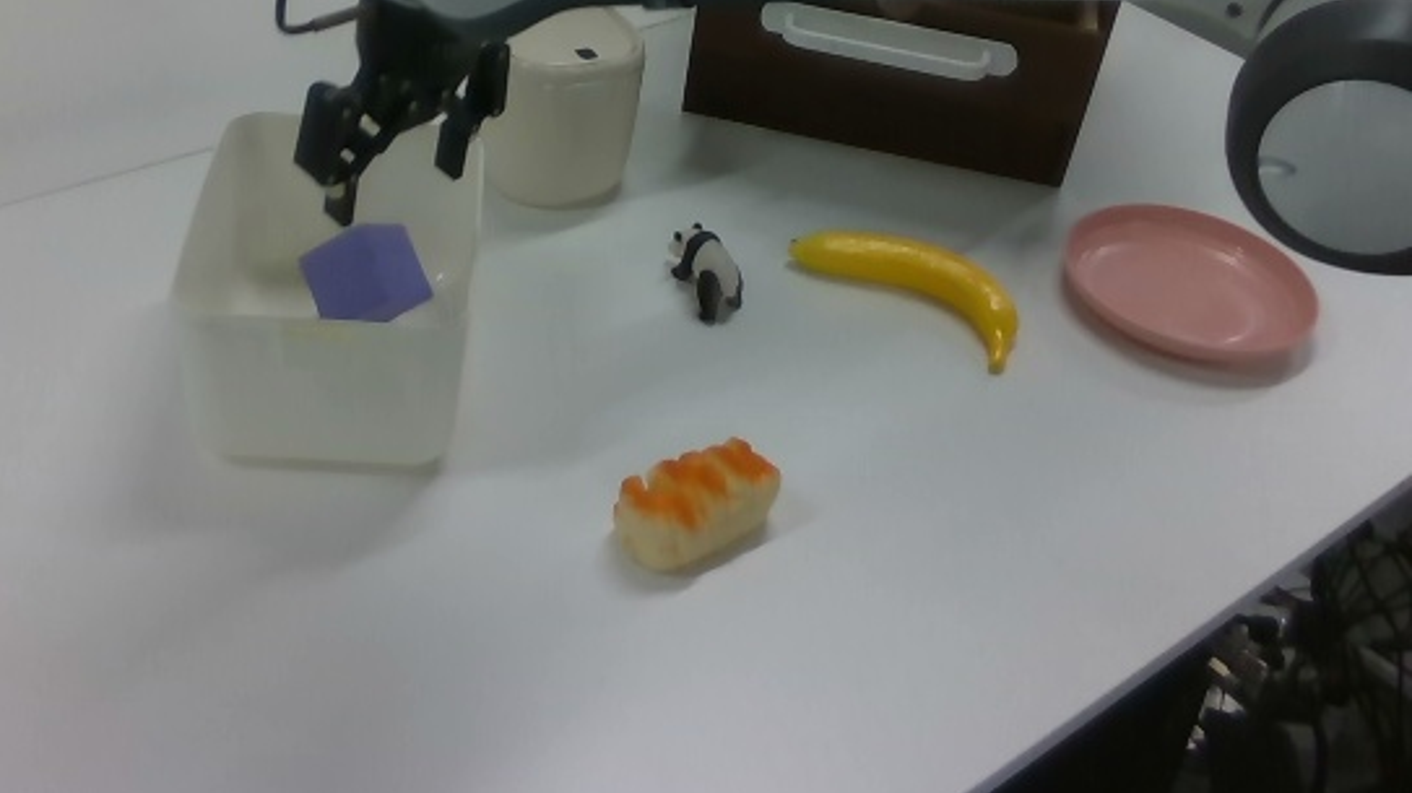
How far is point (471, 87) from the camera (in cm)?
102.3
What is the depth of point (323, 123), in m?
0.92
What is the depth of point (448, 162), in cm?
103.8
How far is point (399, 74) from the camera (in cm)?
91.4
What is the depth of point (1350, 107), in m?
0.55
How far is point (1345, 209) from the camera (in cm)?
56.1
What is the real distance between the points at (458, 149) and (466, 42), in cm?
12.5
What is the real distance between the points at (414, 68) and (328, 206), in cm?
11.9
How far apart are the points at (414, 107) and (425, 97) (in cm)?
1.7
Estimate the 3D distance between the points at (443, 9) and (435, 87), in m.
0.22
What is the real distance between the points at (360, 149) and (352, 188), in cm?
2.9
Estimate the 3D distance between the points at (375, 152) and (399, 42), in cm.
8.0
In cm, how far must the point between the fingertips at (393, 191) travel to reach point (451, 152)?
4.6
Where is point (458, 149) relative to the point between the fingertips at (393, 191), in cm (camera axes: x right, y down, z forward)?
4.1, -2.7, 0.9
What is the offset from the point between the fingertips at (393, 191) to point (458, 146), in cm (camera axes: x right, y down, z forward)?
4.1, -2.8, 0.8
